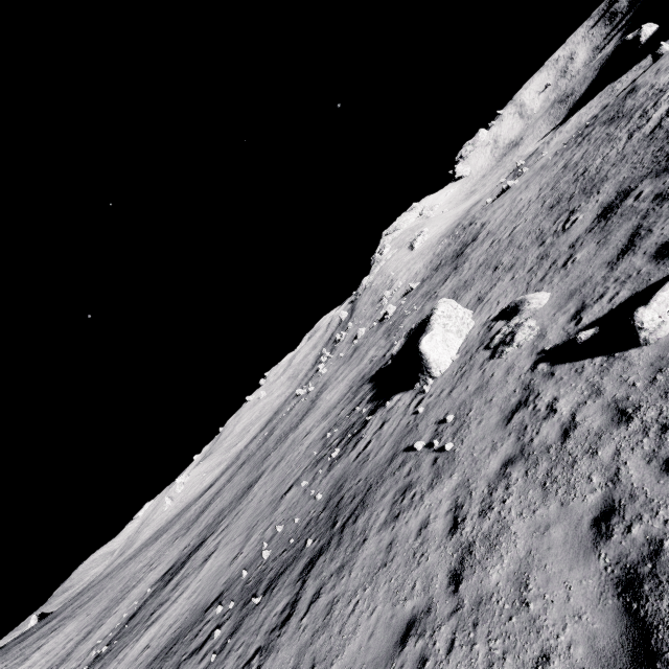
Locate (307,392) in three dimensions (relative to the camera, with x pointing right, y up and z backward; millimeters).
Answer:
(-4931, -10731, -61875)

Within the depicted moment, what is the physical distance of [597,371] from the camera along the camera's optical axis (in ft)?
25.9

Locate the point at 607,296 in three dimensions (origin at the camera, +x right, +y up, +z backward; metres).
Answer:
(8.15, 1.14, -9.98)

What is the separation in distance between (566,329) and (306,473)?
16.2 metres

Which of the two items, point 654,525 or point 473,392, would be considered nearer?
point 654,525

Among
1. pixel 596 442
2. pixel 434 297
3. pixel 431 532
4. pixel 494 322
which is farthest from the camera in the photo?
pixel 434 297

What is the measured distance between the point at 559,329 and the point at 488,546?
7250 millimetres

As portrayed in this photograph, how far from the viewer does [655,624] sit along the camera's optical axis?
3898 mm

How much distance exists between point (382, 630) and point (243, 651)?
630cm

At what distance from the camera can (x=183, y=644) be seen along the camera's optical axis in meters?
14.3

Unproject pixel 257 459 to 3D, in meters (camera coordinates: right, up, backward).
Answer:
(-9.96, -16.19, -43.34)

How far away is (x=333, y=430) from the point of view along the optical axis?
23.5 m

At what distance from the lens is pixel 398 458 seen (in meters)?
12.4

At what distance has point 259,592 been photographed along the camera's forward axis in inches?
497

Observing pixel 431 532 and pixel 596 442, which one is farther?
pixel 431 532

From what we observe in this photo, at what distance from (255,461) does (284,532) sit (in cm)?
2973

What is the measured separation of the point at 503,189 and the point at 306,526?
6317 centimetres

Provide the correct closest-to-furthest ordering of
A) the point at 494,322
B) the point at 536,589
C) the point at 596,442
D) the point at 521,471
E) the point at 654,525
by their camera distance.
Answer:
the point at 654,525, the point at 536,589, the point at 596,442, the point at 521,471, the point at 494,322

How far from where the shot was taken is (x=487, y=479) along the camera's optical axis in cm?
791

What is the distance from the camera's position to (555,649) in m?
4.44

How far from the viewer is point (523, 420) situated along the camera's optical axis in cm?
857

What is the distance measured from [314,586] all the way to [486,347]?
10742mm
